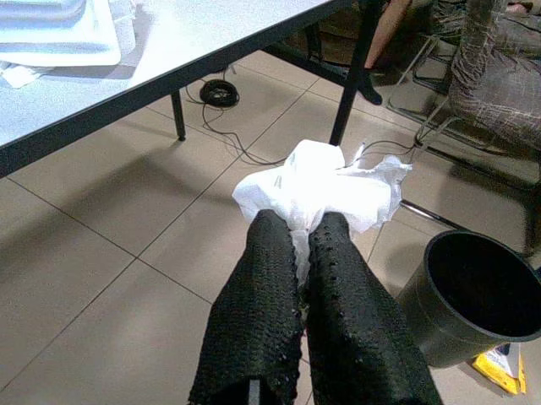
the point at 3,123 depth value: 17.9 centimeters.
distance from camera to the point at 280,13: 31.3 centimeters.
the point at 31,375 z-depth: 70.1 centimeters.
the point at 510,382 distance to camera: 76.0 centimeters.
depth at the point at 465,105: 85.9 centimeters.
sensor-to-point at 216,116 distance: 132.9 centimeters.
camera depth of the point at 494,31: 76.0 centimeters.
